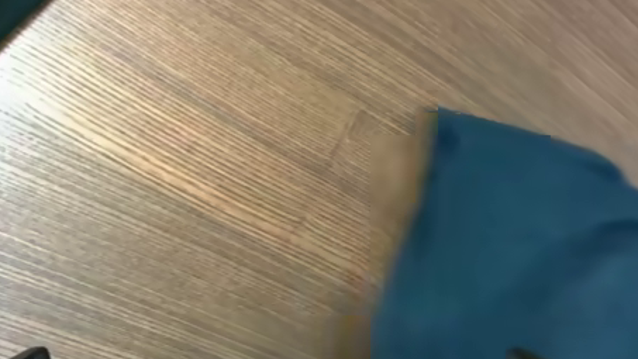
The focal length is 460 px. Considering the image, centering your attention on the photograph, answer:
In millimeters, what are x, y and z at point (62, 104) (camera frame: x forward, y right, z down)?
(225, -131, -38)

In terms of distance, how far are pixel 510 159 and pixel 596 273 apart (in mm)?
116

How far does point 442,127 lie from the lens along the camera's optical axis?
1.035 ft

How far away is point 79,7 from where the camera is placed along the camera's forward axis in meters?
0.232

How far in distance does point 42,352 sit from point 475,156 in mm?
292

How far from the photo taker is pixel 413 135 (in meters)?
0.306

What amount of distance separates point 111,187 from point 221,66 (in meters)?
0.091

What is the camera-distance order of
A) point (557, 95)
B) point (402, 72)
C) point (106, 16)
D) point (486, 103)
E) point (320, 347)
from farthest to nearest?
point (557, 95), point (486, 103), point (402, 72), point (320, 347), point (106, 16)

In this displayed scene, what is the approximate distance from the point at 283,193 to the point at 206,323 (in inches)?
3.37

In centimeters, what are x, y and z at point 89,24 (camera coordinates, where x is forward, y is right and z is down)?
(23.4, -12.0, -8.1)

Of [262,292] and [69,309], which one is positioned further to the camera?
[262,292]

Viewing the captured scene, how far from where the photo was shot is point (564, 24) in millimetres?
364

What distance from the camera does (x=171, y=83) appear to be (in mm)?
248

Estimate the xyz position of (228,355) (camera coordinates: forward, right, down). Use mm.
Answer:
(249, -51, 99)

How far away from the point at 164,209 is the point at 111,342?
75mm

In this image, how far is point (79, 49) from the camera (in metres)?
0.231

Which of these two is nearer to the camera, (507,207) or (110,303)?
(110,303)

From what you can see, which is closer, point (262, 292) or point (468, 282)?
point (262, 292)

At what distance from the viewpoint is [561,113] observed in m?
0.358

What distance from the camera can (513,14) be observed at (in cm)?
34.6

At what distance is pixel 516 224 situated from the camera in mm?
334

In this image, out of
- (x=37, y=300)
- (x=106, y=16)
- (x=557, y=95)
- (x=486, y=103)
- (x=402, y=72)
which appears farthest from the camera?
(x=557, y=95)

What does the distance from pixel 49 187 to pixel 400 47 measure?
225 millimetres
